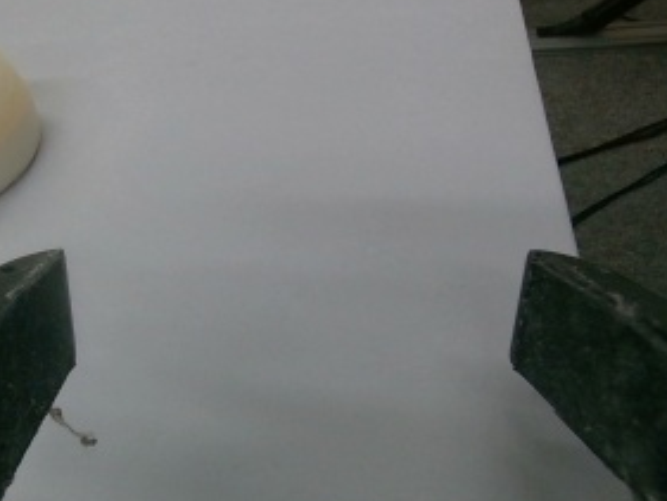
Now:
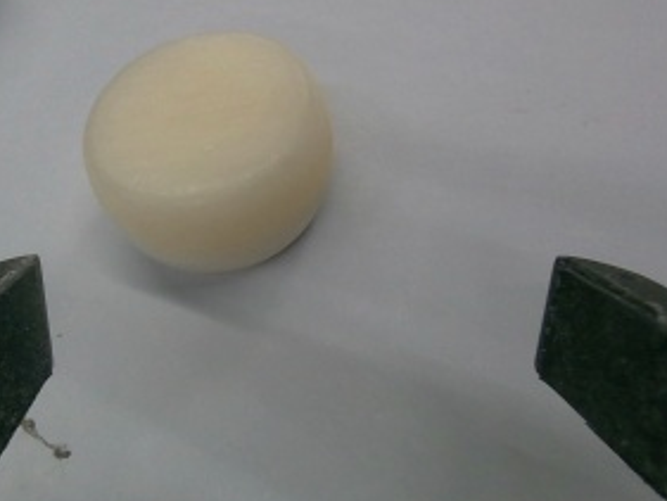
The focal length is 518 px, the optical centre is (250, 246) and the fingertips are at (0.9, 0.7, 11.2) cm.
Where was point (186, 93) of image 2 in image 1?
out of view
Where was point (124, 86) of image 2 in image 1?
out of view
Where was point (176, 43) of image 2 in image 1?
out of view
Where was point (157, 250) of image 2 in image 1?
out of view
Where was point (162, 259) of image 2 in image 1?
out of view
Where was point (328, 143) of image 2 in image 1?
[20, 98]
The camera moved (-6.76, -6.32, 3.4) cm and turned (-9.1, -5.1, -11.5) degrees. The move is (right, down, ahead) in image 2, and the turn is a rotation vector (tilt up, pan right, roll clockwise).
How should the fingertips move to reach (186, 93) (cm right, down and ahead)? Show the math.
Same point in image 1: out of view, so can't triangulate
Depth by eye ≈ 13.0 cm
Right of the camera = (x - centre x) * depth / focal length = (186 - 250) * 13.0 / 518 = -1.6 cm
Down from the camera = (y - centre y) * depth / focal length = (93 - 246) * 13.0 / 518 = -3.8 cm
From the fingertips = (right, down, depth) - fingertips = (-1.6, -3.8, 13.0) - (0.9, 0.7, 11.2) = (-2.5, -4.5, 1.8) cm
Would the fingertips close on that exact spot? no
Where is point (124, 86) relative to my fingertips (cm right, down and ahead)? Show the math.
Same point in image 1: out of view, so can't triangulate
Depth by eye ≈ 13.6 cm
Right of the camera = (x - centre x) * depth / focal length = (124 - 250) * 13.6 / 518 = -3.3 cm
Down from the camera = (y - centre y) * depth / focal length = (86 - 246) * 13.6 / 518 = -4.2 cm
From the fingertips = (right, down, depth) - fingertips = (-3.3, -4.2, 13.6) - (0.9, 0.7, 11.2) = (-4.2, -4.9, 2.4) cm
Would the fingertips close on that exact spot? no
